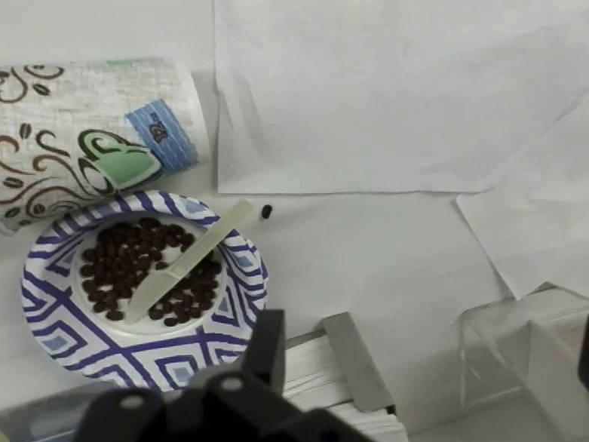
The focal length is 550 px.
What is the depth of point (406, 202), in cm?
41.6
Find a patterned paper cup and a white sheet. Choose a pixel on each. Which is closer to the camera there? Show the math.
Patterned paper cup: pixel (67, 133), depth ~ 26.5 cm
White sheet: pixel (388, 93), depth ~ 37.1 cm
Depths: 26.5 < 37.1
Closer to the camera: patterned paper cup
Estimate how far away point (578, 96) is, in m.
0.410
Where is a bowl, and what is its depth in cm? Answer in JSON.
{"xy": [147, 355], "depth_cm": 39.5}
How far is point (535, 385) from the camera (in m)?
0.470
